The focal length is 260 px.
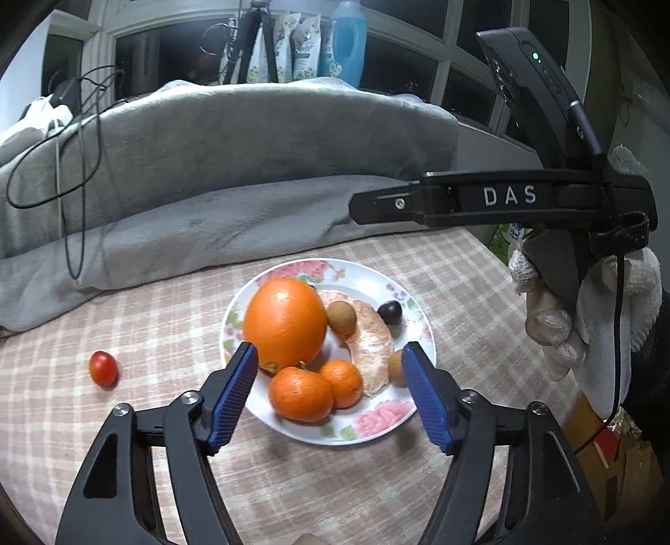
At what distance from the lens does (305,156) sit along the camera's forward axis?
301 mm

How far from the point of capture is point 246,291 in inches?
8.74

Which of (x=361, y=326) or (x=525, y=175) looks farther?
(x=361, y=326)

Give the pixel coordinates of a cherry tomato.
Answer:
[102,368]

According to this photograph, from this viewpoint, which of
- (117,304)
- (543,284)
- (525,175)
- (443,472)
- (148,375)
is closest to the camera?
(525,175)

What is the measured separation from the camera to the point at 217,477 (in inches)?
5.09

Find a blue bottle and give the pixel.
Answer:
(345,40)

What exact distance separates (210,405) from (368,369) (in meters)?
0.14

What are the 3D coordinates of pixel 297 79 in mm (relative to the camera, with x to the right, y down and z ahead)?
(-85, -522, 525)

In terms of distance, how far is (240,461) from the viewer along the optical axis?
0.471 ft

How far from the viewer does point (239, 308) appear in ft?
0.69

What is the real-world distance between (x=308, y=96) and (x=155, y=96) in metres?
0.18

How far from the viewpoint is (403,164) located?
37.0 centimetres

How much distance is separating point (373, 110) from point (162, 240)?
306 millimetres

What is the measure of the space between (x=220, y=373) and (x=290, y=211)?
248 millimetres

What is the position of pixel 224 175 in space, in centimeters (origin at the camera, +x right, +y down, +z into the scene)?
(-12.5, -12.2, 27.0)

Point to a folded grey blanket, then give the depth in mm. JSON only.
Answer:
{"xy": [234, 167], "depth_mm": 270}

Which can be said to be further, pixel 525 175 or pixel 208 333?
pixel 208 333

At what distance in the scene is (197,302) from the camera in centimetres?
24.4

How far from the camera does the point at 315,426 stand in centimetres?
15.2

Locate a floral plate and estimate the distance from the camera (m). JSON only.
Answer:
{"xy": [377, 435], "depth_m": 0.144}
